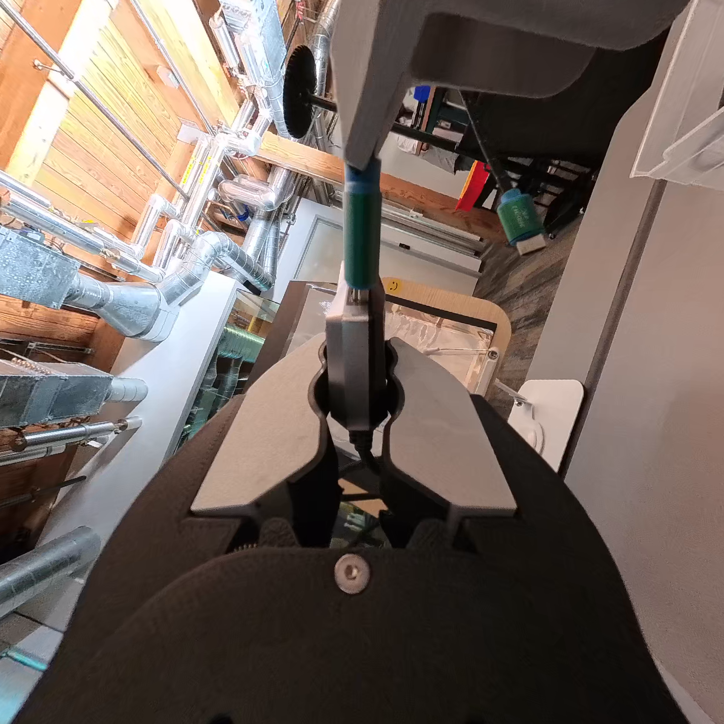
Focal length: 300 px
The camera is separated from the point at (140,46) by 7 ft.
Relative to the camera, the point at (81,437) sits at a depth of 7 ft.
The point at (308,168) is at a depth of 9 ft.
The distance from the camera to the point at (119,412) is 9 ft.
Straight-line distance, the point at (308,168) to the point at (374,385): 11 ft.
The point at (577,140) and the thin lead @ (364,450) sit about 3 ft from each other.
